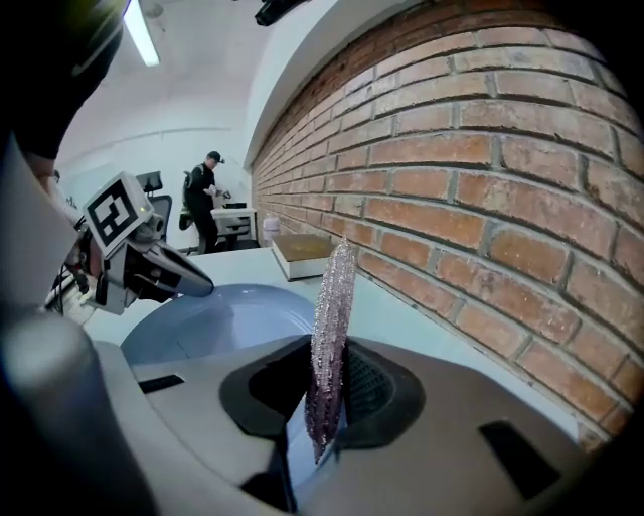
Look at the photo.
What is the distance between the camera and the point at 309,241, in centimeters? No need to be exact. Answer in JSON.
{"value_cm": 44}
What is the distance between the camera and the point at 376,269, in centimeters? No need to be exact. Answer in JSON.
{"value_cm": 33}
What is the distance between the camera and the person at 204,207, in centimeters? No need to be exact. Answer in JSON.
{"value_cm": 113}
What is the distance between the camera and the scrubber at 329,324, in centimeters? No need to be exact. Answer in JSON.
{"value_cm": 9}
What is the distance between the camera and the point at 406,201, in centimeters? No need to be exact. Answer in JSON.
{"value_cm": 25}
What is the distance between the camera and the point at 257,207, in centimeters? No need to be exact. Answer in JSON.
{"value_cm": 175}
